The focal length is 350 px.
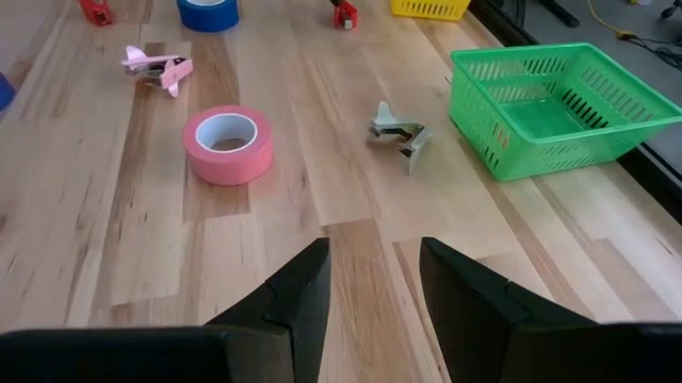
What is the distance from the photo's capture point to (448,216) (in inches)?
9.82

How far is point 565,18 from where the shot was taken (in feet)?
8.398

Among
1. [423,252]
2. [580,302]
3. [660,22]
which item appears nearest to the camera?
[423,252]

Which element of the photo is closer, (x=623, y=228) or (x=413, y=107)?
(x=623, y=228)

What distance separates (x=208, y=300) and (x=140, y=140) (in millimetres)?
148

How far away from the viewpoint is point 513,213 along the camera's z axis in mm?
257

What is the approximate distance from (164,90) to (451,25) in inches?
13.88

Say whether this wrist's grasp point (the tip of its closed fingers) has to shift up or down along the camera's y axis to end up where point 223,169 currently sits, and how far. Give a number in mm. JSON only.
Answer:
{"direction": "up", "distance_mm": 34}

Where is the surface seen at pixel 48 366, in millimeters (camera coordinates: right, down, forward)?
(-31, 18, 36)

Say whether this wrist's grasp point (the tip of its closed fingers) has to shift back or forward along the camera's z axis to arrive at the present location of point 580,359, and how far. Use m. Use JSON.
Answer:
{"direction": "back", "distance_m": 0.065}

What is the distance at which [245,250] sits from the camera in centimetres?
21.6

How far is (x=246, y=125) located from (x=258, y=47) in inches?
5.89

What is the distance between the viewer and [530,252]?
0.777 feet

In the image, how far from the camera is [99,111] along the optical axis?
0.921 feet

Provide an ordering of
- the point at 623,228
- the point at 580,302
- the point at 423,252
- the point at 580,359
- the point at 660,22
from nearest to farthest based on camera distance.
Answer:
the point at 580,359 → the point at 423,252 → the point at 580,302 → the point at 623,228 → the point at 660,22

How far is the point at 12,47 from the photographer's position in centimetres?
32.1

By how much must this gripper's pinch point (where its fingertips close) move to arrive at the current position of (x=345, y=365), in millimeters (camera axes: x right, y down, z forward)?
(-11, 73, 72)

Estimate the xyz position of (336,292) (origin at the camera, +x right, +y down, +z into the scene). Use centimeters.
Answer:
(-0.7, 5.9, 20.5)

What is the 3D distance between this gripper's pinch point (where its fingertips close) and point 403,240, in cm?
12.7

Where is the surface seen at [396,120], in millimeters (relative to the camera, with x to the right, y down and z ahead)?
(40, -58, 281)

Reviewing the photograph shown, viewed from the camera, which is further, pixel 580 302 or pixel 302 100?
pixel 302 100

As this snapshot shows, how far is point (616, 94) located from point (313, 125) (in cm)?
26.5

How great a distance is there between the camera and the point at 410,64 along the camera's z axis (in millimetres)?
373

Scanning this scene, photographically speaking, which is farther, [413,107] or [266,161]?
[413,107]

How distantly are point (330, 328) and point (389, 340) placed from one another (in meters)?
0.033

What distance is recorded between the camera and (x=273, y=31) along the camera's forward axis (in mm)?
390

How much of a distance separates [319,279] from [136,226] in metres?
0.188
